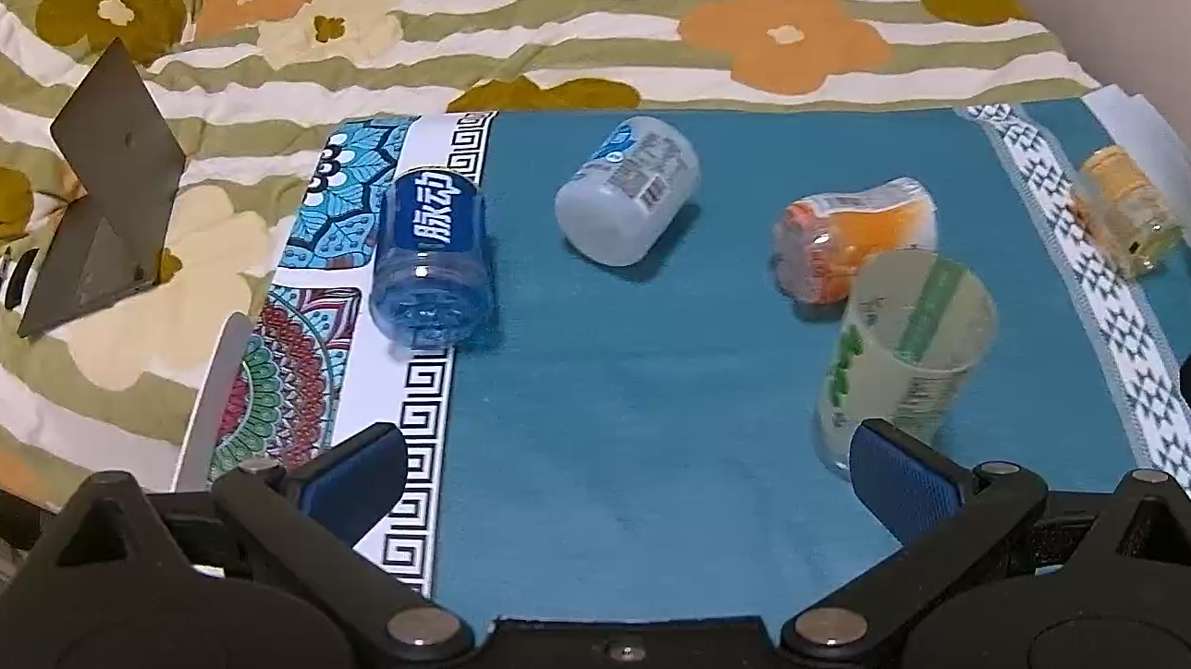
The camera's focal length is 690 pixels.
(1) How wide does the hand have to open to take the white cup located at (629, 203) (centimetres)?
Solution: 5.9 centimetres
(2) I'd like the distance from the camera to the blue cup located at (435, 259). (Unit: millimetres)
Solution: 338 millimetres
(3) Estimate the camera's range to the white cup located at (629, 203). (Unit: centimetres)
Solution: 37.5 centimetres
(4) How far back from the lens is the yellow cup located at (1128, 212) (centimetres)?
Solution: 37.7 centimetres
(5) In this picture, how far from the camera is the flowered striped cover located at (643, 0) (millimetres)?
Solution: 957 millimetres
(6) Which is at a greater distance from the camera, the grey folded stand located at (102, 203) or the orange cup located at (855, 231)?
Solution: the grey folded stand
